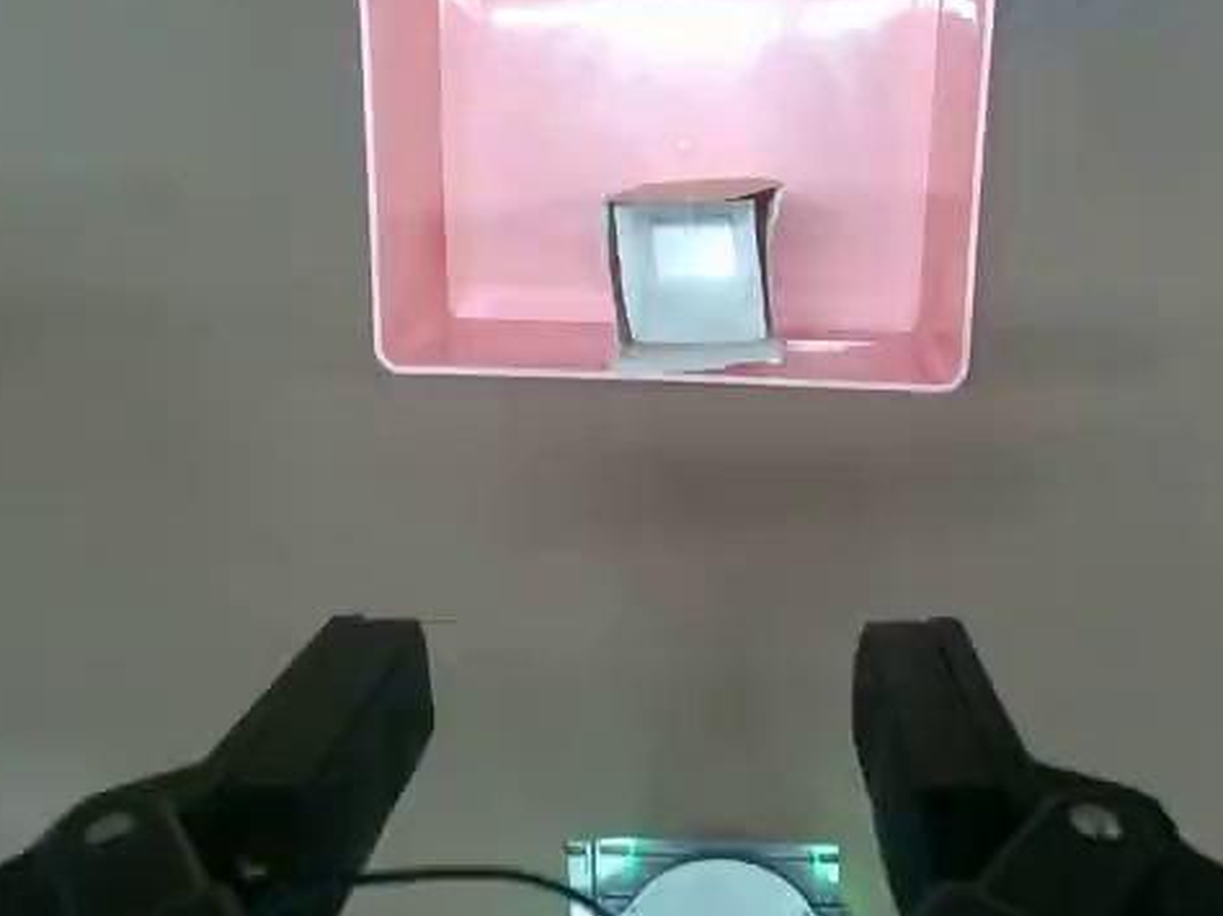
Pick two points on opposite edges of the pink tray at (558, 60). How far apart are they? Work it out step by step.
Real span ≈ 32.3 cm
Edge pixels: (366, 144), (980, 155)
Span in pixels = sqrt((980 - 366)^2 + (155 - 144)^2) = 614 px
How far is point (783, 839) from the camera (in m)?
0.71
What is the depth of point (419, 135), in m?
0.58
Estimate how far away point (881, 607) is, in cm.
67.1
